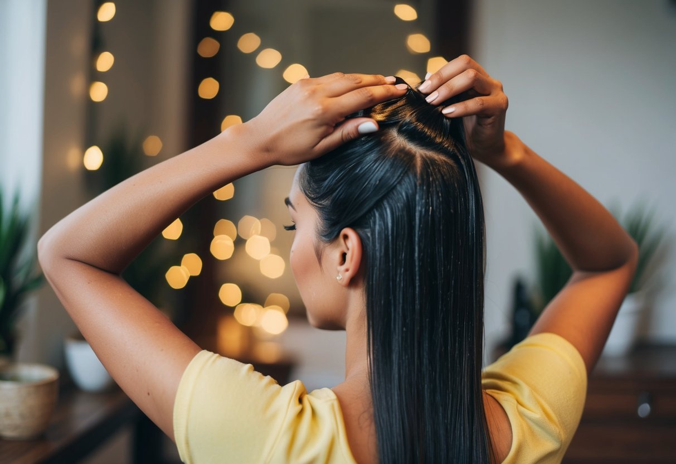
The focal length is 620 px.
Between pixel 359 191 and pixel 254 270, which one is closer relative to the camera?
pixel 359 191

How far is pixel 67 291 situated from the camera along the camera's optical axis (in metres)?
0.75

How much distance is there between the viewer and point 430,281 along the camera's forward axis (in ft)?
2.47

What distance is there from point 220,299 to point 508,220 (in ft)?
4.59

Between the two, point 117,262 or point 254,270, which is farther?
point 254,270

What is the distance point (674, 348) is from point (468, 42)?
157 centimetres

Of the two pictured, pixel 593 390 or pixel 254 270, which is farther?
pixel 254 270

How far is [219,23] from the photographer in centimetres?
288

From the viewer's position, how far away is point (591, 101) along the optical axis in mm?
2660

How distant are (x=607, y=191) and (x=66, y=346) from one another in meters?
2.20

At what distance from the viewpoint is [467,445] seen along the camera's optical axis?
75cm

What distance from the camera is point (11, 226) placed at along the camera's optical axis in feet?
5.21

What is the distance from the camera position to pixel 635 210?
256 centimetres

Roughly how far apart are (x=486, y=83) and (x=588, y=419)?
167cm

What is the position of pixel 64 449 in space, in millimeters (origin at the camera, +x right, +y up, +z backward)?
(-620, -494, -1402)

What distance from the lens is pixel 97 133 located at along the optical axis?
2178mm

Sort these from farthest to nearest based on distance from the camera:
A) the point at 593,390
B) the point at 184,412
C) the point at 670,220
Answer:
the point at 670,220 > the point at 593,390 > the point at 184,412

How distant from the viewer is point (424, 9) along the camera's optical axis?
2799 millimetres

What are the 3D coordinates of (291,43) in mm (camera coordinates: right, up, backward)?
(-215, 874, -2871)

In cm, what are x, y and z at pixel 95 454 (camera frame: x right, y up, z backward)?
(-90, -83, -229)

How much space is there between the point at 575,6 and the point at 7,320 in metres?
2.43

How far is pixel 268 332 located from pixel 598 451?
151 cm

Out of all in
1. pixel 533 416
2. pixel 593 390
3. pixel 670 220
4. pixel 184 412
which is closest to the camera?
pixel 184 412
